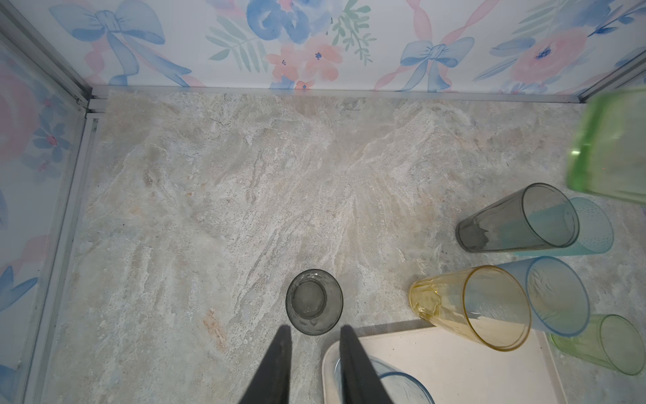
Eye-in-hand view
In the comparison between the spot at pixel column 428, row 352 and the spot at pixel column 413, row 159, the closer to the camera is the spot at pixel column 428, row 352.
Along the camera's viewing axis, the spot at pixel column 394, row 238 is 406 mm out.
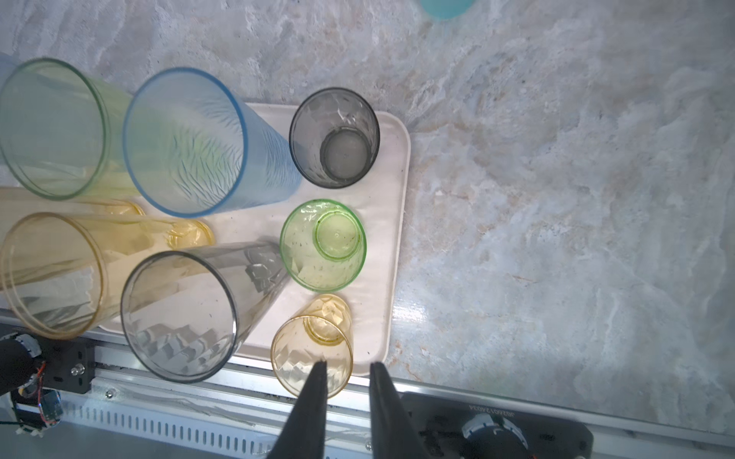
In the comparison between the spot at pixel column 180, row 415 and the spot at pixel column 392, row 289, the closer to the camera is the spot at pixel column 392, row 289.
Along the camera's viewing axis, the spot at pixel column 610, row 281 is 265 mm out.
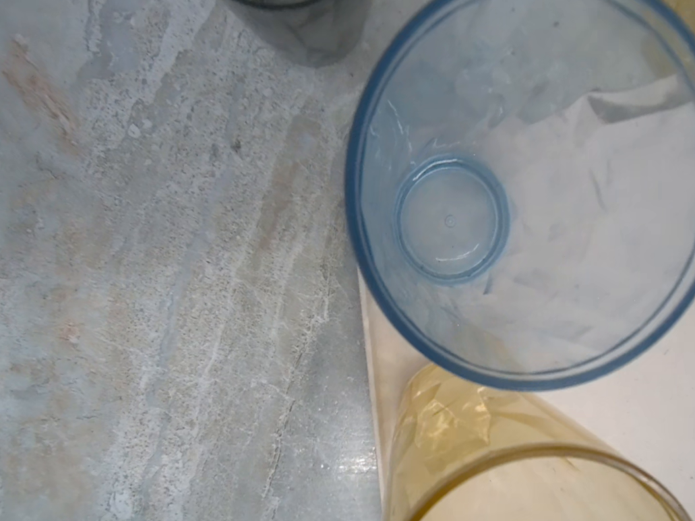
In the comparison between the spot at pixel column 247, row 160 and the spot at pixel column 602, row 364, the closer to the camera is the spot at pixel column 602, row 364.
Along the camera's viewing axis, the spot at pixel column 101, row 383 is 254 mm out.
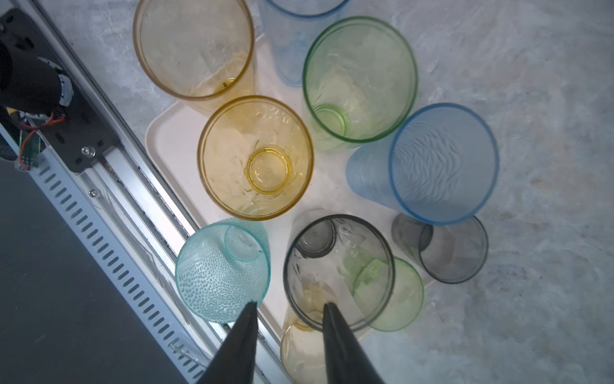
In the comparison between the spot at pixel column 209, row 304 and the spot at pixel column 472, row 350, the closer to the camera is the spot at pixel column 209, row 304.
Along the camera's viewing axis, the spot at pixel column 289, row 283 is 162 mm out.
